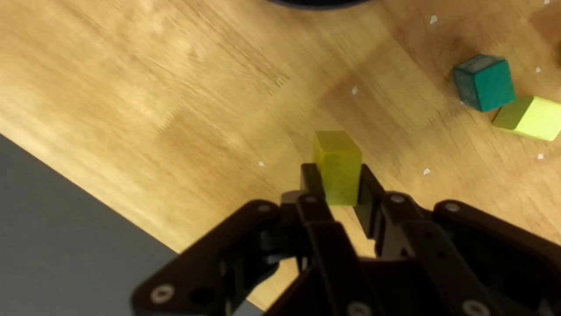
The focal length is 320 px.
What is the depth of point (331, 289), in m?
0.073
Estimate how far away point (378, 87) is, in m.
0.269
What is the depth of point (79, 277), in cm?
46.9
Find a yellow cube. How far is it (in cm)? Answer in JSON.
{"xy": [528, 117], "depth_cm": 24.5}
